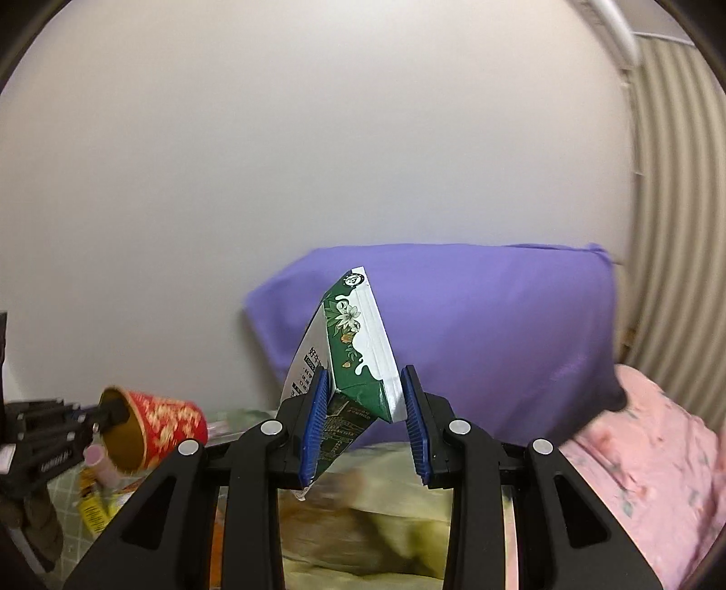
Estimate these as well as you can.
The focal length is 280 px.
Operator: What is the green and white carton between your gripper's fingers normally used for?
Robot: It is normally used to hold and store a drink, such as milk.
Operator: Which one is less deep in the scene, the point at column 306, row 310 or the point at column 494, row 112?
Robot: the point at column 306, row 310
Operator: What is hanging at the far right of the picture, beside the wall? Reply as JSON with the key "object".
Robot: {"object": "curtain"}
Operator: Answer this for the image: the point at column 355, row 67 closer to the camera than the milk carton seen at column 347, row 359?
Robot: no
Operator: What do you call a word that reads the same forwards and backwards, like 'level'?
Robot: A word that reads the same in both directions is called a palindrome.
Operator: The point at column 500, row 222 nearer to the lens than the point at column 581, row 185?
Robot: yes
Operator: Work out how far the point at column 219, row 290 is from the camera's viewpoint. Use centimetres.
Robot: 35.3 centimetres
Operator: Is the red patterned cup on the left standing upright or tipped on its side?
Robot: The red patterned cup is tipped on its side.
